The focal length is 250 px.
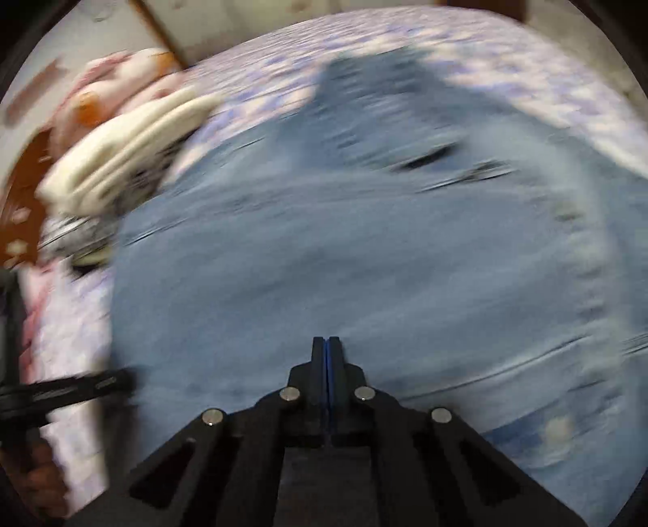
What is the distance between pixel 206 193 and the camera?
200 mm

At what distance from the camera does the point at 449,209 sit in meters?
0.130

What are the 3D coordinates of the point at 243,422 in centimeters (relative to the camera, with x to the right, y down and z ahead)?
(-2.7, 4.7, 6.8)

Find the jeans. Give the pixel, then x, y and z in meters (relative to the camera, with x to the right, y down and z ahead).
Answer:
[324,264], at (0.000, -0.008, 0.138)

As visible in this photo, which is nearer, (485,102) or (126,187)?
(485,102)

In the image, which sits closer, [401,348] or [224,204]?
[401,348]

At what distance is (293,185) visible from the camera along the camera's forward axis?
0.555 feet

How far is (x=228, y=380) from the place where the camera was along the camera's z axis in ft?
0.416

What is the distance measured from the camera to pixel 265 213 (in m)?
0.166

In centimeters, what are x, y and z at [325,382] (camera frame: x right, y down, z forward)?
(0.0, 4.1, 9.4)

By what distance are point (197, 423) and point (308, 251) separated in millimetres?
108

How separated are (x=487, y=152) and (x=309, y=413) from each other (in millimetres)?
197

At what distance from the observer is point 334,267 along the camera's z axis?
0.443 feet

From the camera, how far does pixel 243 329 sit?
0.449 ft

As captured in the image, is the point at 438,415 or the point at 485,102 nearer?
the point at 438,415

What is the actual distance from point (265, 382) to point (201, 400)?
4.8cm

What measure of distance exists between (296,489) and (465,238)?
0.532 feet

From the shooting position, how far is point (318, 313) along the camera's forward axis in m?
0.128
